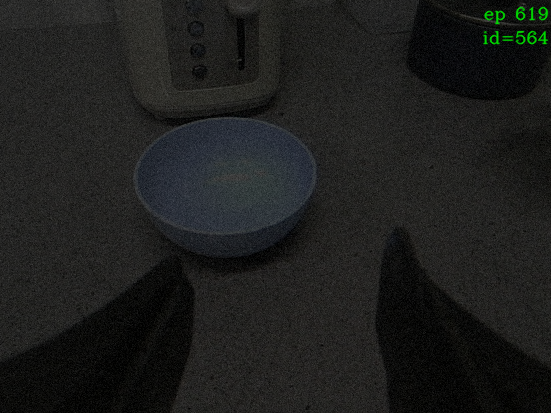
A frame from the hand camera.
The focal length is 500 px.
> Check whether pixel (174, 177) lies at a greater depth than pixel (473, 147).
no
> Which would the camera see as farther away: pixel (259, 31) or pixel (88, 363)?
pixel (259, 31)
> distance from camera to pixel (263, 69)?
18.7 inches
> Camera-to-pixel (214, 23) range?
16.8 inches
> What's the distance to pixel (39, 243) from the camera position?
15.2 inches
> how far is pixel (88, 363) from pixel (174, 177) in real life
13.4 inches
